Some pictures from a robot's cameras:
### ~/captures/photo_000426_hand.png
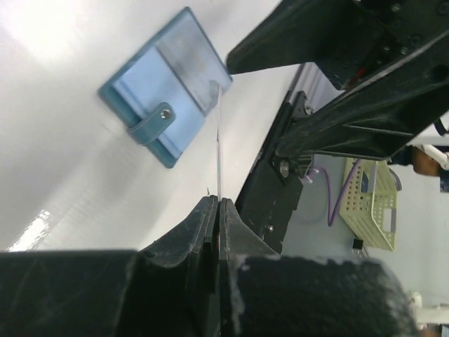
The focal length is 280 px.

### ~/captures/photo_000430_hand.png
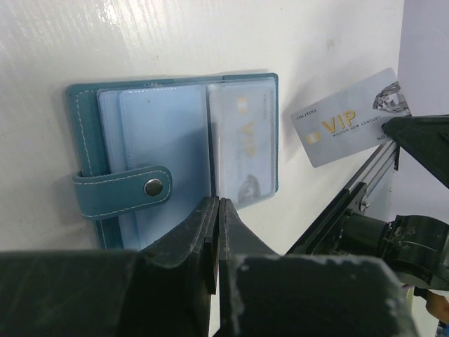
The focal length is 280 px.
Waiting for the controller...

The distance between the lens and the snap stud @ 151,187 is 5.3 inches.
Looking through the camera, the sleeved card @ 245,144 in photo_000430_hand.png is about 8.0 inches away.
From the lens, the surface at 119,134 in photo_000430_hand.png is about 5.3 inches away.
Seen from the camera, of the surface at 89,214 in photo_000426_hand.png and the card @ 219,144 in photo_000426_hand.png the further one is the card @ 219,144 in photo_000426_hand.png.
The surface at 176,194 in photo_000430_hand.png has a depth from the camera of 6.6 inches.
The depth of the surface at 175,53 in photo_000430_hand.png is 6.4 inches.
